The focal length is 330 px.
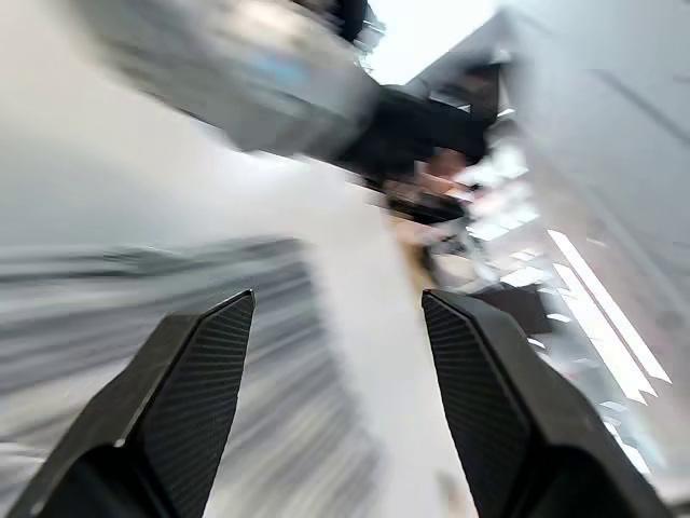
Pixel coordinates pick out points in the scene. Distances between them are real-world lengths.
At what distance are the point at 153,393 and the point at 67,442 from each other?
0.01m

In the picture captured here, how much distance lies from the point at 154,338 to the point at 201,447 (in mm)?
25

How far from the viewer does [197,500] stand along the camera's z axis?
6.8 centimetres

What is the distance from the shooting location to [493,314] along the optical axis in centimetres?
7.1

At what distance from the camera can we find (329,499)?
0.733 ft

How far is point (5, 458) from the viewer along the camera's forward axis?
0.12 metres

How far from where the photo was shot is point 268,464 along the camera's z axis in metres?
0.20

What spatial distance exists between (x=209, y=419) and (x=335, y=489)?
0.654 ft

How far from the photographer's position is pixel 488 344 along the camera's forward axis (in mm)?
63

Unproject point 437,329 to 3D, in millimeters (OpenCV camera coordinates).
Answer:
(25, 13, 87)

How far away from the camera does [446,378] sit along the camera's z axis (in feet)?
0.27

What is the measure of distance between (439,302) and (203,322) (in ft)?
0.18

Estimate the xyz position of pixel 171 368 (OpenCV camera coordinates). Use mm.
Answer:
(-31, 16, 59)

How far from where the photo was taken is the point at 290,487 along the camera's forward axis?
20.5 cm

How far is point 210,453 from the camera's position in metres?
0.07

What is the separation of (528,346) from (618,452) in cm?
2.0

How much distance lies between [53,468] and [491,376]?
0.234 feet

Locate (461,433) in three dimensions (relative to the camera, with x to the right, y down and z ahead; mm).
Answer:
(27, 35, 74)
